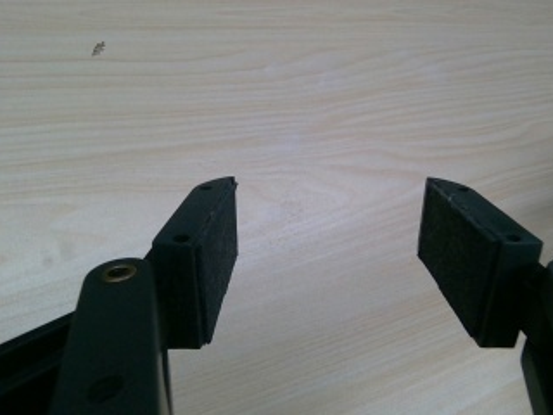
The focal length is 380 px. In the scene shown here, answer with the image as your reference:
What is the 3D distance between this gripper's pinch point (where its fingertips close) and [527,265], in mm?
54

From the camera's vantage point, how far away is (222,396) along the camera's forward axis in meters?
0.163

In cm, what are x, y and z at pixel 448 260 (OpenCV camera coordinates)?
(4.6, 1.4, 9.6)

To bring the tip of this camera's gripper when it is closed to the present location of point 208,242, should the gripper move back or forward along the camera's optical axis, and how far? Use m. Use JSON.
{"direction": "back", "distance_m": 0.023}

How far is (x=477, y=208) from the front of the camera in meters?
0.090

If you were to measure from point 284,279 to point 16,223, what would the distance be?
5.20 inches

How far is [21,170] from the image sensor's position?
0.204m

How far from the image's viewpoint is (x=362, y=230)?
22.0 cm

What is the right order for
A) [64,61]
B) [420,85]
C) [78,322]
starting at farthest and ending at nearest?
[420,85] > [64,61] > [78,322]

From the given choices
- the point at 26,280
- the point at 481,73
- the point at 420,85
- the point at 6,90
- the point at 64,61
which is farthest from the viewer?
the point at 481,73

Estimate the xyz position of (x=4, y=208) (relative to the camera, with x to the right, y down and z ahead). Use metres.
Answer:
(-0.132, 0.000, 0.192)

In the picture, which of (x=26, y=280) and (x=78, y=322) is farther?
(x=26, y=280)

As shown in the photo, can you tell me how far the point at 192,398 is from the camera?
16.2 centimetres

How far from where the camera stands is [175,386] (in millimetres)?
163

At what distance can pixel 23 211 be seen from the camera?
0.193 metres

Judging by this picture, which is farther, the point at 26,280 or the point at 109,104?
the point at 109,104

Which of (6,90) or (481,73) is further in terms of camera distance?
(481,73)

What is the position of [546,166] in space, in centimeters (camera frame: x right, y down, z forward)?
(21.8, -3.3, 28.4)

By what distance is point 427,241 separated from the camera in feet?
0.386

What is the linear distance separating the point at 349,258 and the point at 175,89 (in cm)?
15.9

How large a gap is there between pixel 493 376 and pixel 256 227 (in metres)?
0.148

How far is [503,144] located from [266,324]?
0.241m

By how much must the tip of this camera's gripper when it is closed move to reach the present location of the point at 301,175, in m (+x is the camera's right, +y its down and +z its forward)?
(0.003, -0.015, 0.127)

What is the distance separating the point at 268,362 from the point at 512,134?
0.887 feet

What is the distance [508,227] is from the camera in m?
0.081

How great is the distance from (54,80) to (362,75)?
0.216 m

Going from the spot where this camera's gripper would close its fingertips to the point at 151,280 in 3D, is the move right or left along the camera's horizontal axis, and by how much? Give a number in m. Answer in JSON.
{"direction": "left", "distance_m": 0.037}
